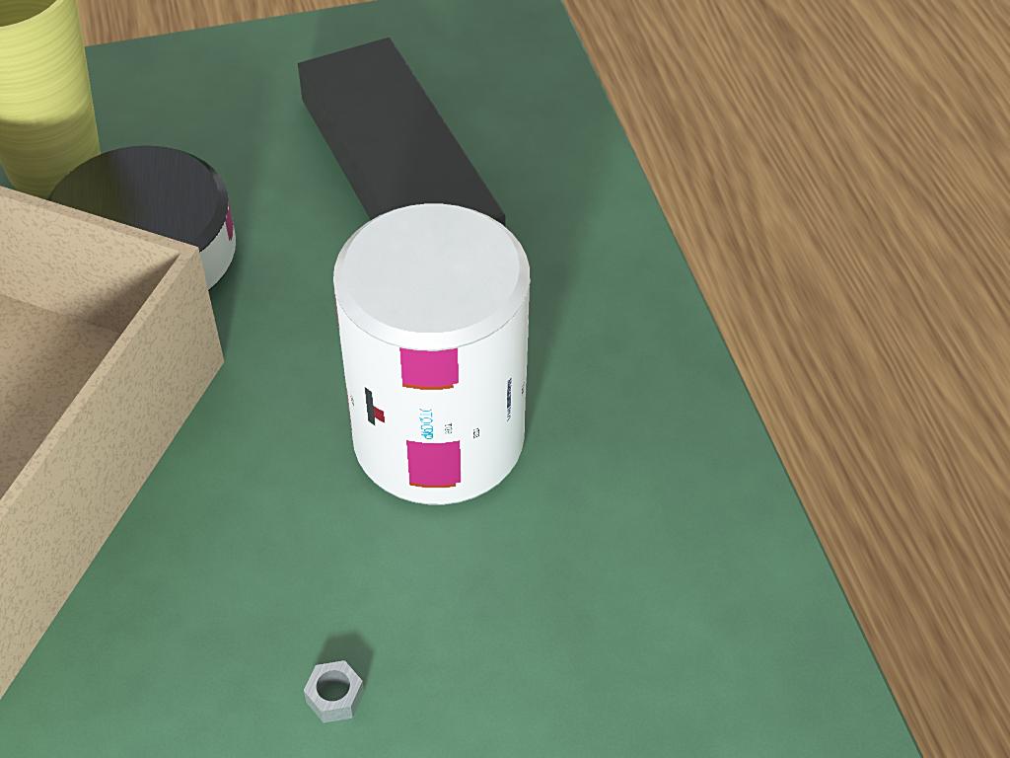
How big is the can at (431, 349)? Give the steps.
Physical size ≈ 12.5 cm
Endpoints: (431, 204), (431, 503)
Size in pixels = 503 - 204 = 299 px
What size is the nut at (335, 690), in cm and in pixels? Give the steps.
Physical size ≈ 2.2 cm
Endpoints: (304, 696), (362, 686)
Size in pixels = sqrt((362 - 304)^2 + (696 - 686)^2) = 59 px
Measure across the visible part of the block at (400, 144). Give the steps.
Physical size ≈ 5.5 cm
Endpoints: (348, 179), (441, 118)
Size in pixels = sqrt((441 - 348)^2 + (179 - 118)^2) = 111 px
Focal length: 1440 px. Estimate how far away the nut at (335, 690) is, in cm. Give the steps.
Depth = focal length * physical size / size in pixels = 1440 * 2.2 / 59 = 53.7 cm
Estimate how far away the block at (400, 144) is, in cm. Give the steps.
Depth = focal length * physical size / size in pixels = 1440 * 5.5 / 111 = 71.4 cm
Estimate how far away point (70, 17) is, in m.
0.648
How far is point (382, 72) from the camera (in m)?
0.735
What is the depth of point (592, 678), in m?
0.556
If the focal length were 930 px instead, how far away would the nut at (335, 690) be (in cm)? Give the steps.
Depth = focal length * physical size / size in pixels = 930 * 2.2 / 59 = 34.7 cm
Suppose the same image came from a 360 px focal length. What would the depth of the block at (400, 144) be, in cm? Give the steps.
Depth = focal length * physical size / size in pixels = 360 * 5.5 / 111 = 17.8 cm
